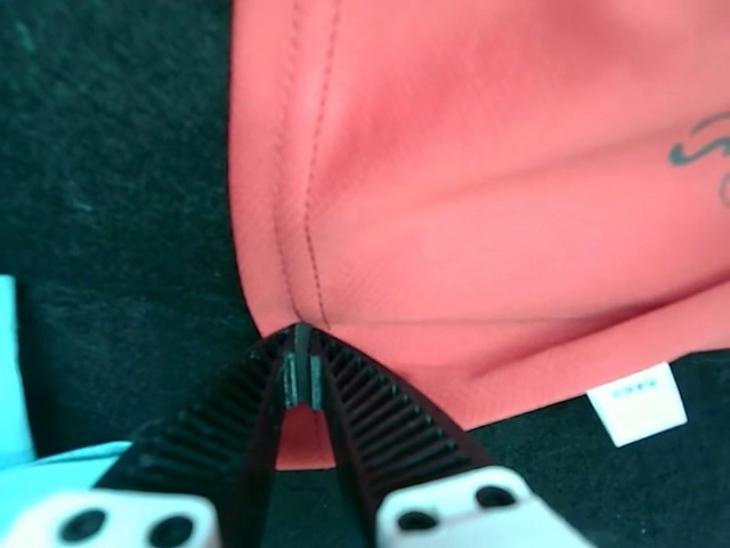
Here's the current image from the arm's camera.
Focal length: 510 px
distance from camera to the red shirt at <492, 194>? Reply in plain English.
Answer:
I'd say 13.2 centimetres.
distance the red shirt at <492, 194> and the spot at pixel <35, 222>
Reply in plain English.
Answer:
It's about 11.0 centimetres.
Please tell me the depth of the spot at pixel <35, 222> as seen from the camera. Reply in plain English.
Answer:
The camera is 12.1 centimetres from the spot at pixel <35, 222>.
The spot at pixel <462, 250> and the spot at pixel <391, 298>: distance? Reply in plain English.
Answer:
~2.2 centimetres
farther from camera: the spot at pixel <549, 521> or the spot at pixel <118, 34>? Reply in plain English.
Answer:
The spot at pixel <118, 34>, it's more distant.
